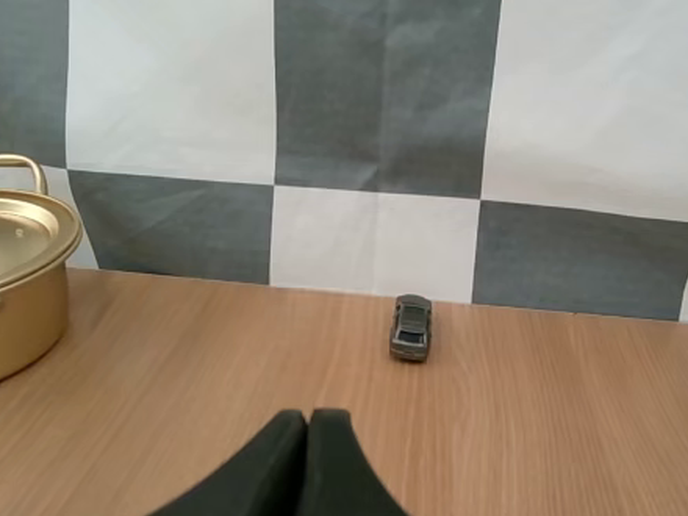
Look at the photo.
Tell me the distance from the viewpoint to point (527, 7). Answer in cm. Approx. 39.5 centimetres
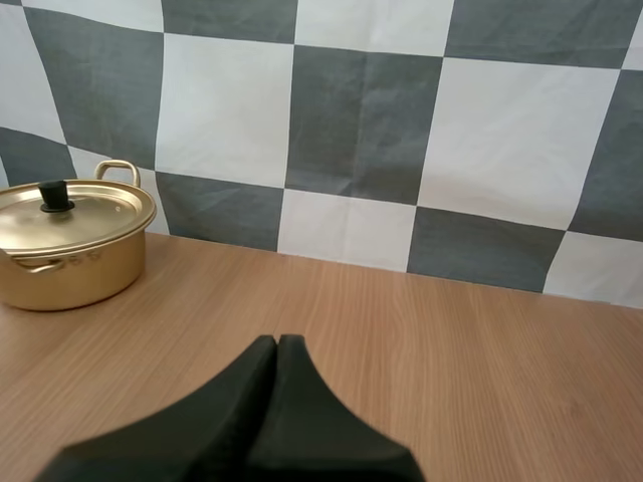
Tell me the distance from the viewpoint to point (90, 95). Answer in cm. Approx. 47.1 centimetres
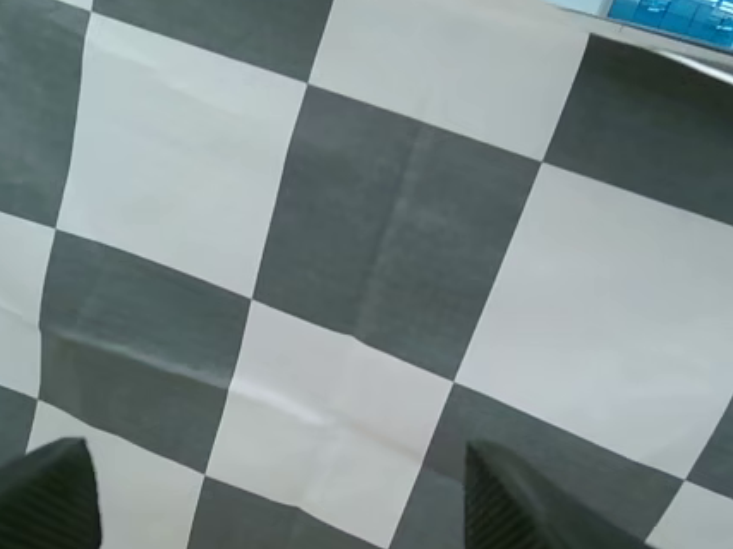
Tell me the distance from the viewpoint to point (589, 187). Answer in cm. Approx. 40.6 centimetres
